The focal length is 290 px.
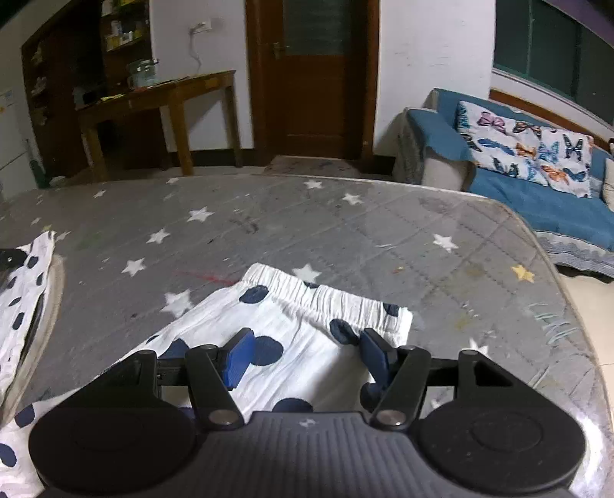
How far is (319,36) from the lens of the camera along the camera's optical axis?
5.183 ft

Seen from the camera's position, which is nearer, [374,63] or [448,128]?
[448,128]

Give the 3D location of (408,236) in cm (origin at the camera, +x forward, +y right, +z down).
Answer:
(25.1, 9.3, -2.7)

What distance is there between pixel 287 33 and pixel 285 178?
2050 mm

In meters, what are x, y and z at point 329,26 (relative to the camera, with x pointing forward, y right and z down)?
(1.510, 0.156, -1.738)

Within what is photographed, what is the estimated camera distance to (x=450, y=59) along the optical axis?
1316 millimetres

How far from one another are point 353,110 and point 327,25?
28.41 inches

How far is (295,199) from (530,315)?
0.26m

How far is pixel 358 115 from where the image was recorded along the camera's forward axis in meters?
1.93

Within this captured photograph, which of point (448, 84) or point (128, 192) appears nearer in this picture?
point (128, 192)

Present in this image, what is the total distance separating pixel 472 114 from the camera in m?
1.34

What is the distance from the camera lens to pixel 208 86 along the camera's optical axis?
1.37m

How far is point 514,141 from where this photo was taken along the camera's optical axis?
129.7 centimetres

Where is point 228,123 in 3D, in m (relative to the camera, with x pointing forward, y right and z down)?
(1.936, -0.609, -1.096)

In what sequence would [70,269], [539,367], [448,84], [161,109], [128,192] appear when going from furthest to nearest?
1. [161,109]
2. [448,84]
3. [128,192]
4. [70,269]
5. [539,367]

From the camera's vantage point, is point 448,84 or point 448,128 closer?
point 448,128

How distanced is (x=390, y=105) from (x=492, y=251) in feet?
5.98

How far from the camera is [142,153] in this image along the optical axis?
2.20 meters

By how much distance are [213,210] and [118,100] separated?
1.50 meters

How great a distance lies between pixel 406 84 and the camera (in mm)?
1522

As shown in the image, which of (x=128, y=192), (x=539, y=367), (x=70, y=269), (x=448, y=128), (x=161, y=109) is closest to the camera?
(x=539, y=367)

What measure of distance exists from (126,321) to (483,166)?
1660mm

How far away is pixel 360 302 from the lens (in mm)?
181
